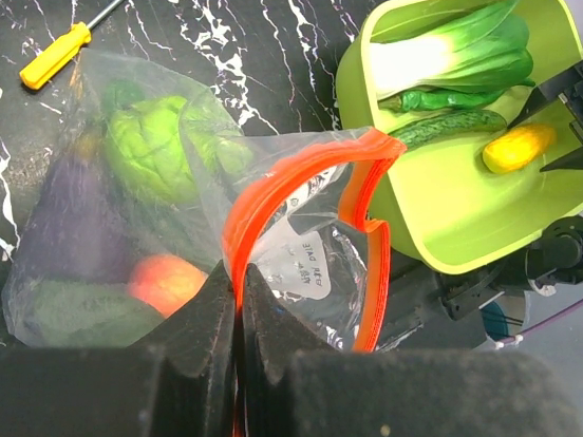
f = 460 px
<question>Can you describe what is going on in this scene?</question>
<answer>A clear bag with a bright orange-red edge holds several fruit- and vegetable-like items on a dark marbled surface, and the gripper is at the bag's edge. Beside it is a container with more vegetables, where another dark gripper is next to a yellow item. A screwdriver also lies on the surface.</answer>
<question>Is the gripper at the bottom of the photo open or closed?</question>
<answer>It looks closed, with its fingers together at the bag's orange edge.</answer>
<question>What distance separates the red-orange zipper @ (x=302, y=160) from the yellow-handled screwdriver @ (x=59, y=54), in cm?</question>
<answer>30.5 cm</answer>
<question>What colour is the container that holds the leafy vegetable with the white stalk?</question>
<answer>The container is light green.</answer>
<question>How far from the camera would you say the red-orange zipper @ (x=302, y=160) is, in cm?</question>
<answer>12.8 cm</answer>
